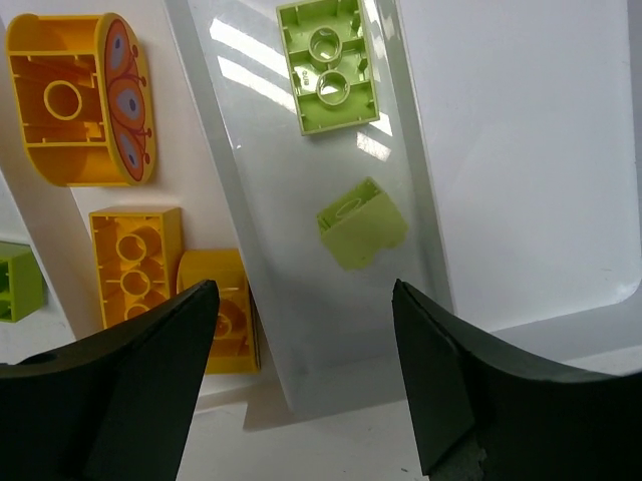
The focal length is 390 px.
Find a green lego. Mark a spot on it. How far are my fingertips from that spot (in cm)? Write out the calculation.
Where the fingertips would meet: pixel (304, 290), depth ≈ 14.9 cm
Green lego: pixel (326, 47), depth ≈ 15.2 cm
Forward = object depth - fingertip depth = 15.2 - 14.9 = 0.3 cm
Right of the fingertips ≈ 0.8 cm
Down from the fingertips ≈ -9.4 cm
Total distance = √(forward² + right² + down²) = √(0.3² + 0.8² + (-9.4)²) = 9.4 cm
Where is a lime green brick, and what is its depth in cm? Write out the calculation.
Position in the image: (21, 276)
Edges: (22, 246), (22, 317)
Size in the image = 317 - 246 = 71 px
Physical size ≈ 3.3 cm
Distance = focal length · physical size / size in the image = 390 · 3.3 / 71 = 18.1 cm
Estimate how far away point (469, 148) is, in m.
0.18
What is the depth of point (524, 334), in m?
0.19
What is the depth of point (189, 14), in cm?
16.4
